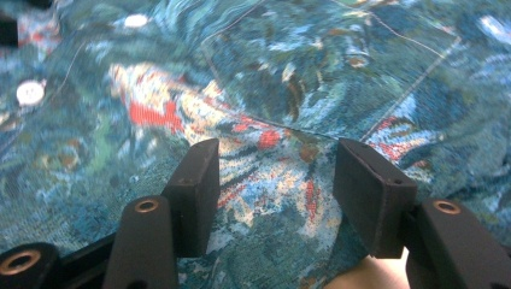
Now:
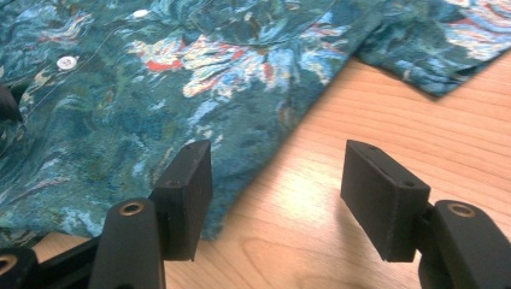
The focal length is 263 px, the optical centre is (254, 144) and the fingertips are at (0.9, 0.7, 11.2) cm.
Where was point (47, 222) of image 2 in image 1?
out of view
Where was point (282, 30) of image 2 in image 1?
[336, 111]
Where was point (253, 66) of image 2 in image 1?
[291, 182]
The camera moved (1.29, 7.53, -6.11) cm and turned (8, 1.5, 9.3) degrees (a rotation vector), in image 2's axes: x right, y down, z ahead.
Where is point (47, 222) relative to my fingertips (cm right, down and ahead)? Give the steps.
In image 1: out of view, so can't triangulate
Depth ≈ 13.1 cm
Right of the camera = (x − centre x) × depth / focal length = (47 − 254) × 13.1 / 263 = -10.3 cm
Down from the camera = (y − centre y) × depth / focal length = (222 − 144) × 13.1 / 263 = 3.9 cm
Offset = (right, down, depth) − fingertips = (-10.3, 3.9, 13.1) − (0.9, 0.7, 11.2) = (-11.2, 3.2, 1.9) cm
If I closed now, would that point be between the fingertips? no
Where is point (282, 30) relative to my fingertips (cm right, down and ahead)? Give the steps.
In image 1: (336, 111)
Lens distortion: small
With the camera's turn undone = (336, 111) rotated by (-8, -1.5, -9.3) degrees = (324, 136)
Disparity in y = 136 − 30 = 106 px
Pixels from centre = 136 − 144 = -8 px
Depth = (focal length × move down − pixels from centre × move ahead) / disparity = (263 × 7.53 − (-8) × (-6.11)) / 106 = (1980.39 − 48.88) / 106 = 1931.51 / 106 = 18.2 cm
Right of the camera = (x − centre x) × depth / focal length = (282 − 254) × 18.2 / 263 = 1.9 cm
Down from the camera = (y − centre y) × depth / focal length = (30 − 144) × 18.2 / 263 = -7.9 cm
Offset = (right, down, depth) − fingertips = (1.9, -7.9, 18.2) − (0.9, 0.7, 11.2) = (1.0, -8.6, 7.0) cm
If I closed now, would that point be between the fingertips? no
